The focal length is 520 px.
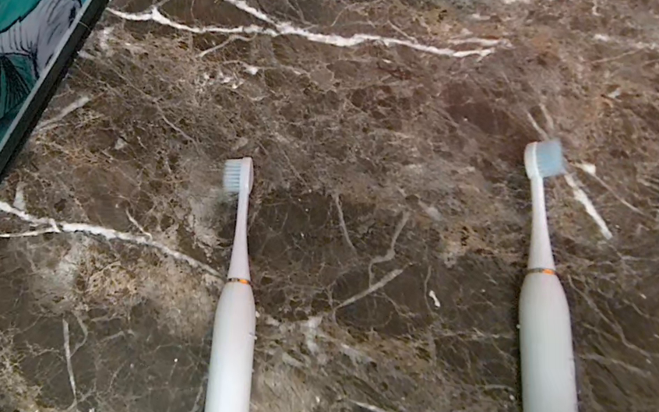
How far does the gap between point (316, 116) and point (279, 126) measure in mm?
26

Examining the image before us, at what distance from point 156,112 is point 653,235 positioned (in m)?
0.316

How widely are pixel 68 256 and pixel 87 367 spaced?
2.65 inches

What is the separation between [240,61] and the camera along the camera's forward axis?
369 mm

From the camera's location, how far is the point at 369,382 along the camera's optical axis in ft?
1.012

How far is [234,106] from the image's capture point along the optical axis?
358mm

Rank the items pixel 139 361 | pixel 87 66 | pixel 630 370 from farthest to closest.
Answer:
pixel 87 66 → pixel 630 370 → pixel 139 361

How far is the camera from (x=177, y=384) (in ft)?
0.978

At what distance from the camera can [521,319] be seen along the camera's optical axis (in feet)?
1.026

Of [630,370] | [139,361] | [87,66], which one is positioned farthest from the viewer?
[87,66]

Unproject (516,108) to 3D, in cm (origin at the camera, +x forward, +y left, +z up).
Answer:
(37.1, -11.8, 6.1)

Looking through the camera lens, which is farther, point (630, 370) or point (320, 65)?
point (320, 65)

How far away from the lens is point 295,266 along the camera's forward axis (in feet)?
1.069

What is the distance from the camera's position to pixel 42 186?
0.328 metres

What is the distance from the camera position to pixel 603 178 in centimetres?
35.9

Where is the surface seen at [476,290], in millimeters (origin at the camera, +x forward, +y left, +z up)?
(330, -81, -45)

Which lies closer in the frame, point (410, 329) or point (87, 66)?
point (410, 329)

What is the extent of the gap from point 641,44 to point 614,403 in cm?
22.0

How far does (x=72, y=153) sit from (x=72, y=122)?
23mm

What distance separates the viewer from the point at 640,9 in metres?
0.401

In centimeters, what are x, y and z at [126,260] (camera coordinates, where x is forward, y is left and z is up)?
(31.8, 13.0, -3.2)

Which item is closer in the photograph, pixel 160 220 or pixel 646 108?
pixel 160 220

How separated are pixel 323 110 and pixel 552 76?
0.153m
